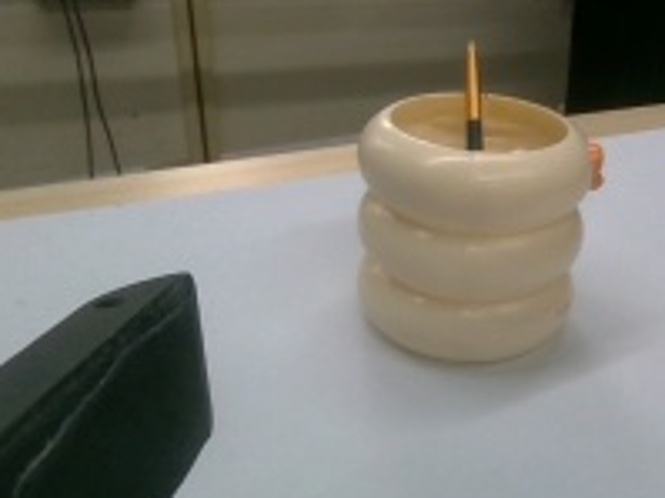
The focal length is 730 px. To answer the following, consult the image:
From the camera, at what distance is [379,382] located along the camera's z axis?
310 mm

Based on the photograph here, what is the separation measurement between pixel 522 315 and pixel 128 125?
1347mm

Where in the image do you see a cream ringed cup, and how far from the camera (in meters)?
(472, 249), 0.287 meters

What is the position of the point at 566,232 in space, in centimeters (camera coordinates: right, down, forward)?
(9.9, -0.7, 29.8)

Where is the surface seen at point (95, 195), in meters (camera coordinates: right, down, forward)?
(-0.153, -0.035, 0.521)

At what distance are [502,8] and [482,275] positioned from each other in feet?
5.400

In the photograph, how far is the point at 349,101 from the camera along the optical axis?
173.1 cm

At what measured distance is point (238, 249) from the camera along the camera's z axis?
16.24 inches

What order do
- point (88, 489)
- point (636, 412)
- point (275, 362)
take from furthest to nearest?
point (275, 362)
point (636, 412)
point (88, 489)

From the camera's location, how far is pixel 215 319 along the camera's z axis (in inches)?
14.03

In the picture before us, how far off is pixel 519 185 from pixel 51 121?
4.426ft

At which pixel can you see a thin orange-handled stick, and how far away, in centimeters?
[472, 95], 33.5 centimeters

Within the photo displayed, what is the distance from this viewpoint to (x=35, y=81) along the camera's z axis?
1433mm

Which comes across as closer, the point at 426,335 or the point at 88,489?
the point at 88,489

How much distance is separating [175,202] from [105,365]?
1.306 feet

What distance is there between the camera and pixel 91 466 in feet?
0.229

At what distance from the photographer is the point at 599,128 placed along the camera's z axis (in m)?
0.650

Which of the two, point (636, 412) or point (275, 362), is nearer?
point (636, 412)

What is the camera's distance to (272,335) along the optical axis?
34.2 cm
